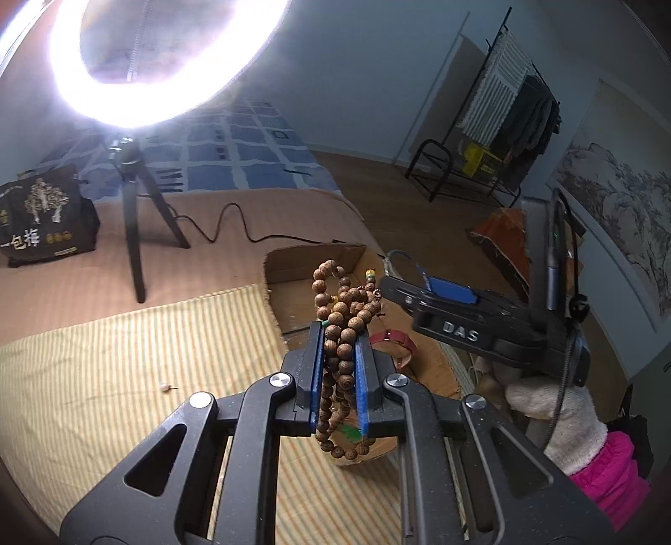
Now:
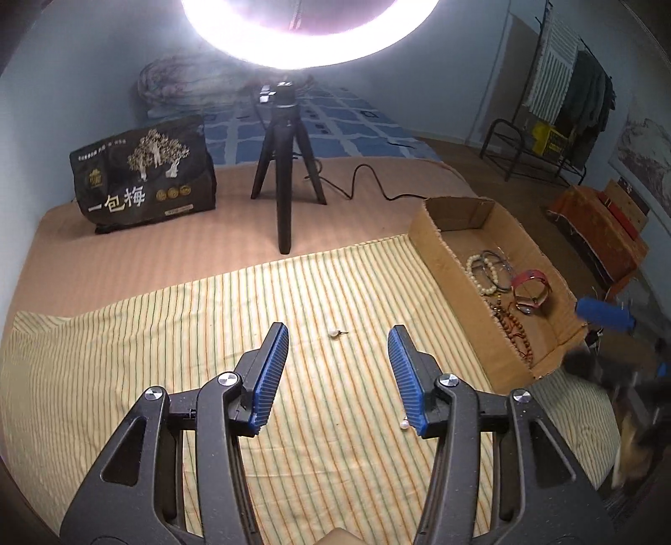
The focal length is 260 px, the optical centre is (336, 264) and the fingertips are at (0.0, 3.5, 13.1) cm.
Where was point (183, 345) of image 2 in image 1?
[61, 384]
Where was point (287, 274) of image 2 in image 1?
[135, 326]
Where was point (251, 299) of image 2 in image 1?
[106, 349]
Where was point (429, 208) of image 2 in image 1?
[269, 261]
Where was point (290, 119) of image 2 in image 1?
[133, 175]
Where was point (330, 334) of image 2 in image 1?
[162, 388]
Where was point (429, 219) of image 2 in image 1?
[261, 277]
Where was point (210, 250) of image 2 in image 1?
[84, 296]
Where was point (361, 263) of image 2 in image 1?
[202, 317]
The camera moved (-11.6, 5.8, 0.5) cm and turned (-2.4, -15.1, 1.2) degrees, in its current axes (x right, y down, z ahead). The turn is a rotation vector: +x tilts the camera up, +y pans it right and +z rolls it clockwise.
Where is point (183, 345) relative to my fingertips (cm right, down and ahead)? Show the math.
Same point in image 1: (61, 384)
Lens distortion: too large to triangulate
Depth ≈ 21.7 cm
Right of the camera ≈ -15.2 cm
Down from the camera ≈ 8.1 cm
Offset = (right, down, depth) − fingertips = (-15.2, 8.1, 21.7) − (0.0, 3.5, 13.1) = (-15.2, 4.6, 8.6) cm
Would closing now pinch that exact spot? no
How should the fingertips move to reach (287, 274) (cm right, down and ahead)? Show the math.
Same point in image 1: (135, 326)
Lens distortion: too large to triangulate
Depth ≈ 29.4 cm
Right of the camera = (x − centre x) × depth / focal length = (287 − 336) × 29.4 / 260 = -5.5 cm
Down from the camera = (y − centre y) × depth / focal length = (274 − 264) × 29.4 / 260 = 1.1 cm
Offset = (right, down, depth) − fingertips = (-5.5, 1.1, 29.4) − (0.0, 3.5, 13.1) = (-5.5, -2.4, 16.3) cm
Would closing now pinch that exact spot? no
